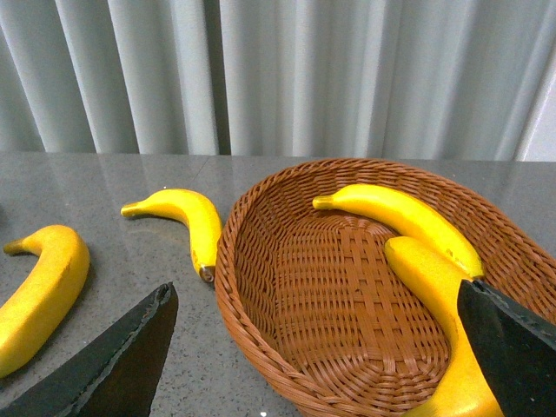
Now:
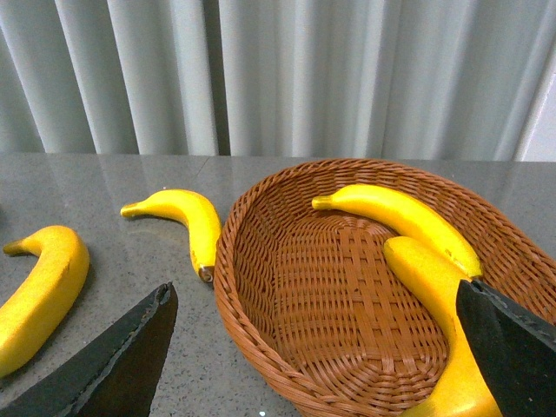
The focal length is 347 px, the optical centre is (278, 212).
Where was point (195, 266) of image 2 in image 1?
[196, 266]
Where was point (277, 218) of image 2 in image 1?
[278, 218]
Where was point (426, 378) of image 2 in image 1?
[428, 378]
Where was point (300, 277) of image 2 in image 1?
[301, 277]
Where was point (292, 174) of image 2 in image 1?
[293, 173]
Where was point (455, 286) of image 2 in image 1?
[457, 286]
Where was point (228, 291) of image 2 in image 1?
[230, 291]
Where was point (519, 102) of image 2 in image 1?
[520, 103]
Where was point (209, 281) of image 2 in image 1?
[210, 281]
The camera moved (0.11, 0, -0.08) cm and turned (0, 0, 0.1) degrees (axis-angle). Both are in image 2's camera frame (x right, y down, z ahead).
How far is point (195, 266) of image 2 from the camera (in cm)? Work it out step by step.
Same point in image 1: (196, 266)
Lens distortion: small
Corrected for the turn = (196, 266) rotated by (0, 0, -0.1) degrees = (196, 266)
Disparity in x = 196 - 195 = 1 px, too small to triangulate
Estimated depth ~ 32.4 cm
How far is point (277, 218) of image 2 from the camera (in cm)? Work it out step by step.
Same point in image 1: (278, 218)
Lens distortion: small
Corrected for the turn = (278, 218) rotated by (0, 0, -0.1) degrees = (278, 218)
Disparity in x = 278 - 277 = 1 px, too small to triangulate
Estimated depth ~ 38.6 cm
